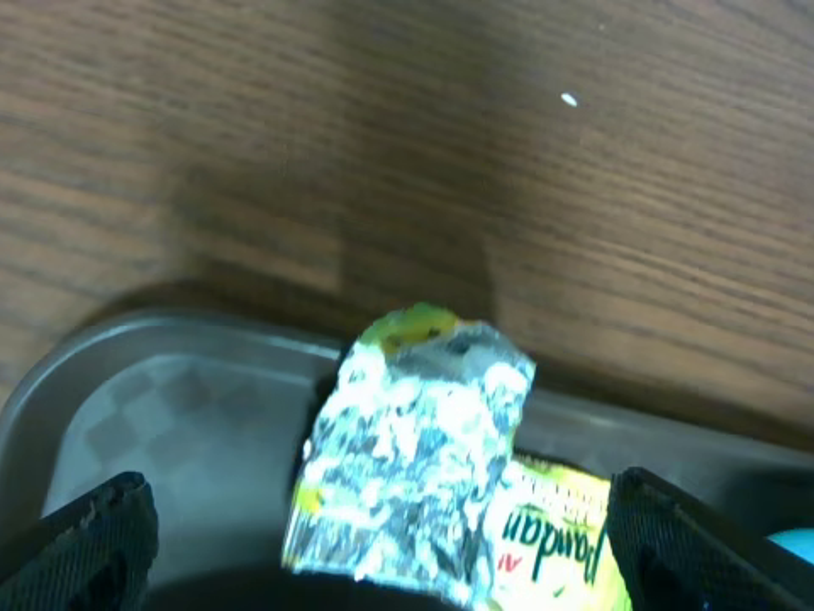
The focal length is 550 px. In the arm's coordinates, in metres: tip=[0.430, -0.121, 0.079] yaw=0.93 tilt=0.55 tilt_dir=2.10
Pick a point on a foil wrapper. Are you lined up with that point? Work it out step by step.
Foil wrapper: at (409, 447)
Going straight down, the gripper lands at: (321, 435)
Gap right in the picture: about 0.024 m
Gap up in the picture: about -0.002 m
Picture right, in the arm's axes = (cos(yaw), sin(yaw)) = (cos(0.93), sin(0.93)) = (0.598, 0.802)
Picture up, in the arm's axes = (-sin(yaw), cos(yaw)) = (-0.802, 0.598)
Move = gap right * picture right + gap up * picture up = 0.024 * (0.598, 0.802) + (-0.002) * (-0.802, 0.598) = (0.016, 0.018) m
Target = tip + move = (0.430, -0.121) + (0.016, 0.018) = (0.446, -0.103) m
Distance to move = sqrt(0.016^2 + 0.018^2) = 0.024 m
Lined up (within 0.02 m)? 0.024 >= 0.02, so no
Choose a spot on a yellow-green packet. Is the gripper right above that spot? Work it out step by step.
Yellow-green packet: at (545, 526)
Going straight down, the gripper lands at: (321, 435)
Gap right in the picture: about 0.077 m
Gap up in the picture: about -0.034 m
Picture right, in the arm's axes = (cos(yaw), sin(yaw)) = (cos(0.93), sin(0.93)) = (0.598, 0.802)
Picture up, in the arm's axes = (-sin(yaw), cos(yaw)) = (-0.802, 0.598)
Move = gap right * picture right + gap up * picture up = 0.077 * (0.598, 0.802) + (-0.034) * (-0.802, 0.598) = (0.073, 0.041) m
Target = tip + move = (0.430, -0.121) + (0.073, 0.041) = (0.503, -0.080) m
Distance to move = sqrt(0.073^2 + 0.041^2) = 0.084 m
Lined up (within 0.02 m)? 0.084 >= 0.02, so no
